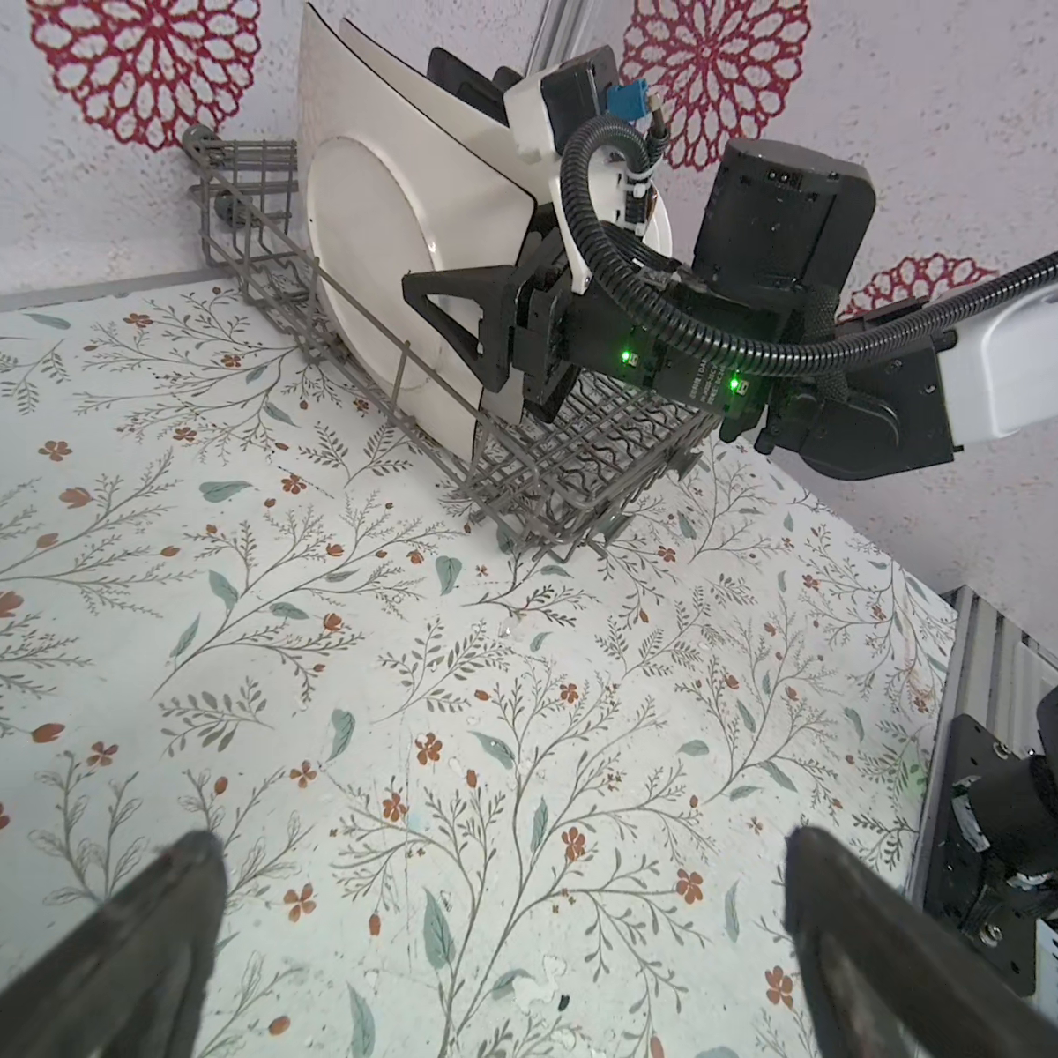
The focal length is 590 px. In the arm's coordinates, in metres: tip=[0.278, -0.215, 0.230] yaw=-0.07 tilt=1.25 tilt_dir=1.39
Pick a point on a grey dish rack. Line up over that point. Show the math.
Grey dish rack: pixel (536, 490)
Where the gripper would land: (330, 1037)
Gap right in the picture: about 0.101 m
Gap up in the picture: about 0.340 m
Picture right, in the arm's axes = (cos(yaw), sin(yaw)) = (cos(-0.07), sin(-0.07)) = (0.998, -0.070)
Picture up, in the arm's axes = (-sin(yaw), cos(yaw)) = (0.070, 0.998)
Move = gap right * picture right + gap up * picture up = 0.101 * (0.998, -0.070) + 0.340 * (0.070, 0.998) = (0.125, 0.332) m
Goal = tip + move = (0.278, -0.215) + (0.125, 0.332) = (0.403, 0.117) m
Length of the move = sqrt(0.125^2 + 0.332^2) = 0.355 m
Lined up before moving (within 0.02 m)? 0.355 >= 0.02, so no
